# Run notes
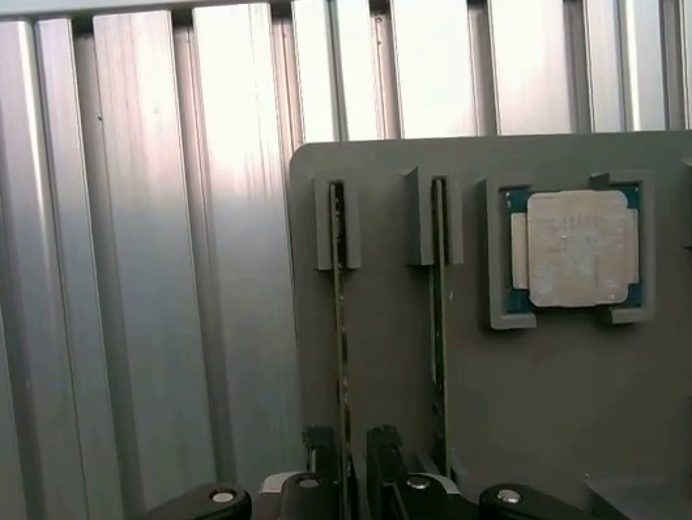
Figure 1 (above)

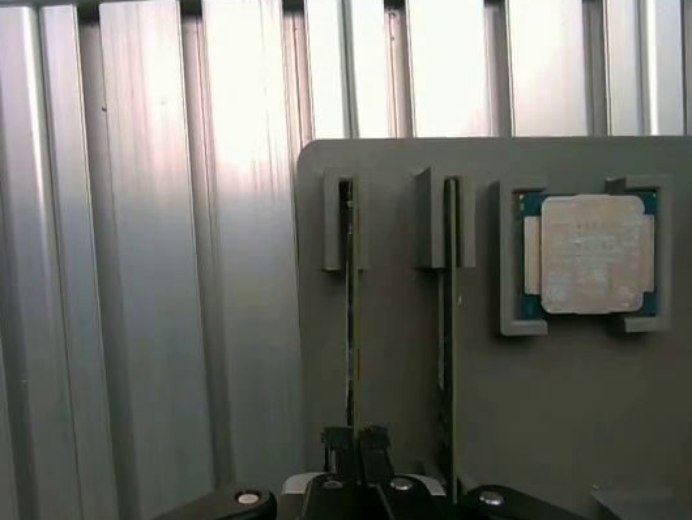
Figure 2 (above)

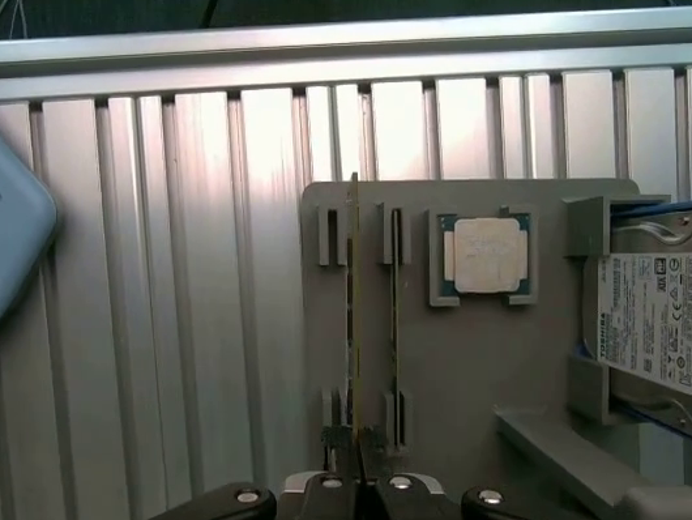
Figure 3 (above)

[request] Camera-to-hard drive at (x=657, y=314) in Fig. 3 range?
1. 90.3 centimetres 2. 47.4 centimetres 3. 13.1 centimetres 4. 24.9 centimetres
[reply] 4
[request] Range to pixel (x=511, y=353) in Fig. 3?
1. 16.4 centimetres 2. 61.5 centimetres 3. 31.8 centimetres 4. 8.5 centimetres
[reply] 3
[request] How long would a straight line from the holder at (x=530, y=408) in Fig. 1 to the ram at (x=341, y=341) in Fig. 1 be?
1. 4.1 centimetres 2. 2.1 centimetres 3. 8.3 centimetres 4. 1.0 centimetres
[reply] 3
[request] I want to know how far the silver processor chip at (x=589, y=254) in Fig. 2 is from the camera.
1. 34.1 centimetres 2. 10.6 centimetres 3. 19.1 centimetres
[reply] 3
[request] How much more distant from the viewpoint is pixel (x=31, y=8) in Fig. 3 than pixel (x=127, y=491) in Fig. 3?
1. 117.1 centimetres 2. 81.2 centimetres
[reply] 2
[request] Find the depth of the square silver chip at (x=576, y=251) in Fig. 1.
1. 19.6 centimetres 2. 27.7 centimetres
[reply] 1
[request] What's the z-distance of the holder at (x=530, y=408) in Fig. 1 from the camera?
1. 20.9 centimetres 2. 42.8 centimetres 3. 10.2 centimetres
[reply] 1
